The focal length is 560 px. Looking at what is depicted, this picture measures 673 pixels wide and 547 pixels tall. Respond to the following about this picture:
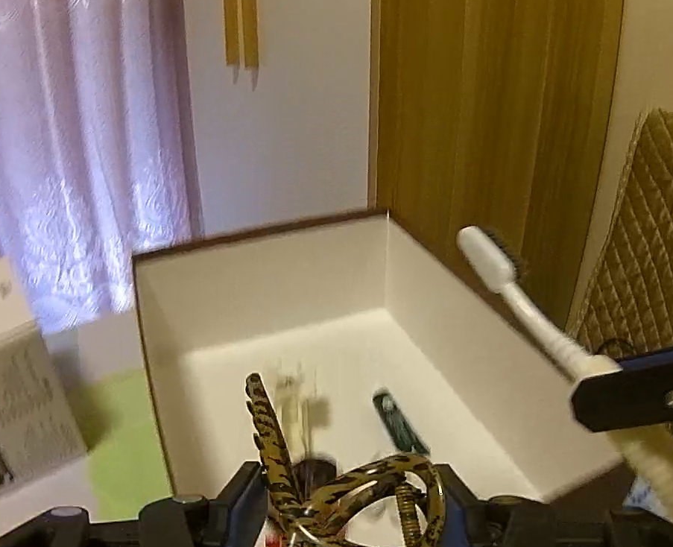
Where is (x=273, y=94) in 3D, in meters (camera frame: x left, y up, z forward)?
(0.104, 0.299, 0.889)

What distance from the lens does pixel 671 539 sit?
7.4 centimetres

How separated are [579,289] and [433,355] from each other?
679 millimetres

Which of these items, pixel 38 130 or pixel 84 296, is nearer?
pixel 38 130

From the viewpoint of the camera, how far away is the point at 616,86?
2.824 feet

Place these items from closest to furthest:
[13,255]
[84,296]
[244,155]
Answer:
[244,155] → [13,255] → [84,296]

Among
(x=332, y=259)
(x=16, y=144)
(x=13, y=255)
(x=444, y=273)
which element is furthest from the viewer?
(x=13, y=255)

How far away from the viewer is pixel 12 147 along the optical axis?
1.17 meters

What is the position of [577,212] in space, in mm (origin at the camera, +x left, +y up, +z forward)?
(-442, 121, 959)

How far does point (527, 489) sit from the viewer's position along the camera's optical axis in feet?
1.24

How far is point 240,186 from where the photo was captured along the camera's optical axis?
1147mm

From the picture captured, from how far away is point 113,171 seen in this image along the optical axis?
1.33 m

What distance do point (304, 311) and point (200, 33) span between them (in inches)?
33.29

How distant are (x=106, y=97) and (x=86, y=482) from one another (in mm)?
1105

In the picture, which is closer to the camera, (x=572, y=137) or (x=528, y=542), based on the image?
(x=528, y=542)

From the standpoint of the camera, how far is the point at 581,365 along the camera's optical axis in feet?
0.60

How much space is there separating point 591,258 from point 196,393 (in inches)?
32.74

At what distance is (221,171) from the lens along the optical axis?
123.4cm

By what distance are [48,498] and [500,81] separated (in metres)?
0.73

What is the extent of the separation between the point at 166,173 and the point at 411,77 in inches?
36.47

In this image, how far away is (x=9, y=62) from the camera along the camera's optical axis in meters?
1.07

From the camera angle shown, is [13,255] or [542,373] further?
[13,255]

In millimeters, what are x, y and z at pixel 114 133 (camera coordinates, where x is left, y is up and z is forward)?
(552, 361, 1288)
